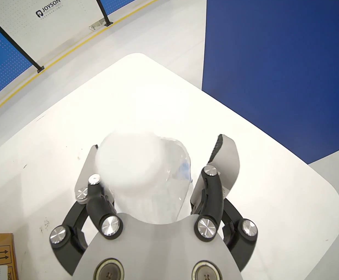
(1) Please tell me the depth of point (240, 36) as seen from the camera. Use a full sentence.
Solution: Relative to the camera, point (240, 36) sits at a depth of 16.6 inches.
(2) Along the viewing direction, how far away is the worktop seen at (242, 150)? Use a full sentence.
Solution: From where the picture was taken, the worktop seen at (242, 150) is about 8.8 inches away.
(3) ok so point (51, 123) and point (268, 215), which one is further away from the camera in this shot
Use a full sentence.
Solution: Of the two, point (51, 123) and point (268, 215), the farther is point (51, 123).
(4) Estimate the distance from the camera to point (126, 36). Tell me briefly.
Solution: The depth of point (126, 36) is 72.0 inches.
(5) Which of point (91, 65) and point (68, 152) is the camera farther from? Use a full sentence.
Solution: Seen from the camera, of point (91, 65) and point (68, 152) the further one is point (91, 65).
(6) depth of point (53, 15)
Tell me briefly.
Solution: Along the camera's viewing axis, point (53, 15) is 64.0 inches out.
(7) Find the real distance, not the image one, between point (240, 36) and the worktop seen at (242, 150). Use a full sentence.
Solution: The worktop seen at (242, 150) lies at a distance from point (240, 36) of about 17.0 inches.
(8) Report the point-to-point distance between point (68, 152) and point (126, 36). Tell me briefly.
Solution: The distance of point (68, 152) from point (126, 36) is about 87.5 inches.
